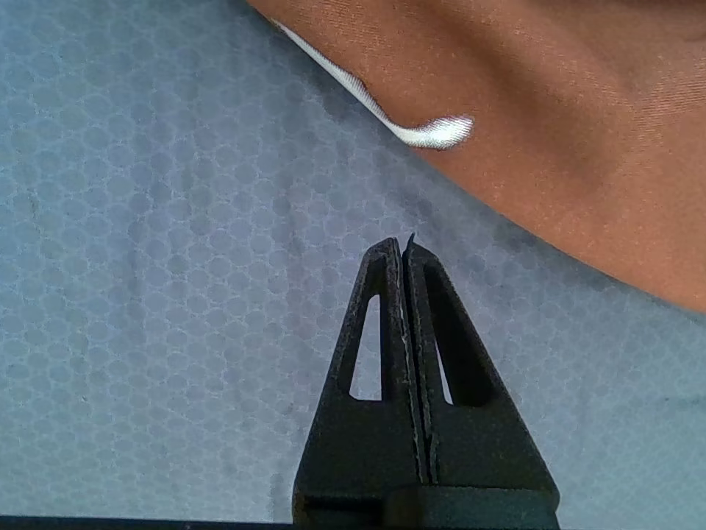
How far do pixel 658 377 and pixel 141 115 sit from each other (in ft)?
0.796

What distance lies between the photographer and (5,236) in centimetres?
15.9

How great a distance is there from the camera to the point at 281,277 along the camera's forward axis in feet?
0.582

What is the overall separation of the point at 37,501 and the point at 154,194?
0.457ft

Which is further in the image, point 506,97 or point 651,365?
point 651,365

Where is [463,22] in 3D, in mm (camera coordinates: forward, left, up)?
(143, -33, 73)

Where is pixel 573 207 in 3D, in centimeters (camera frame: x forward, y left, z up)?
(17.0, -7.9, 2.0)

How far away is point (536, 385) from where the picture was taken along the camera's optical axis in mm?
212

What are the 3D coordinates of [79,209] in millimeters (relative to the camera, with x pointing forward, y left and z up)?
(160, 91, 18)

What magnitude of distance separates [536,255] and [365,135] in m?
0.086

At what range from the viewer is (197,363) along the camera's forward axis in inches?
7.24

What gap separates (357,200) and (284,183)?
0.026 m

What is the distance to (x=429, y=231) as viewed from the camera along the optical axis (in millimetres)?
183

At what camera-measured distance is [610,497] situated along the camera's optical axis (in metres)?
0.238

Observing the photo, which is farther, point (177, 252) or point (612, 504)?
point (612, 504)

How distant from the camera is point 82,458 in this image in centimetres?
19.0

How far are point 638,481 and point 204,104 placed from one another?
26.4cm

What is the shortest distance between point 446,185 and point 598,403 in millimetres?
129

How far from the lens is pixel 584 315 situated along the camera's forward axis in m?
0.206

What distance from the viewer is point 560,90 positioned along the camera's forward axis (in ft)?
0.491
